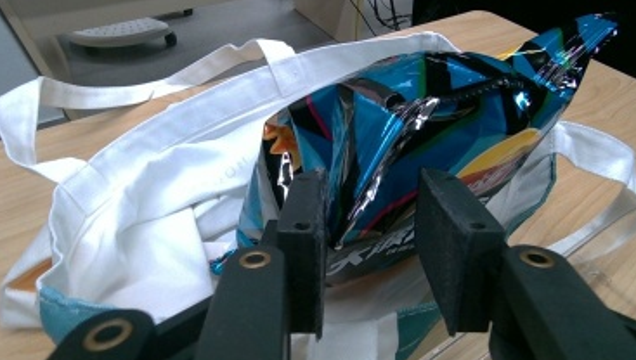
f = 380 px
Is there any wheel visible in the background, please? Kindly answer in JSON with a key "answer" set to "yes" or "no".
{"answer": "yes"}
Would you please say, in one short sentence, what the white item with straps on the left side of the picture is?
It is a white fabric tote bag.
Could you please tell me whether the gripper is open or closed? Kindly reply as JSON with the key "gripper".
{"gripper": "open"}
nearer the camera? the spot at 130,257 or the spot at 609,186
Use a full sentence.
Between the spot at 130,257 and the spot at 609,186, the one closer to the camera is the spot at 130,257.
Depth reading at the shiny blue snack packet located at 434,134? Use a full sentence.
The distance from the camera to the shiny blue snack packet located at 434,134 is 92 mm.
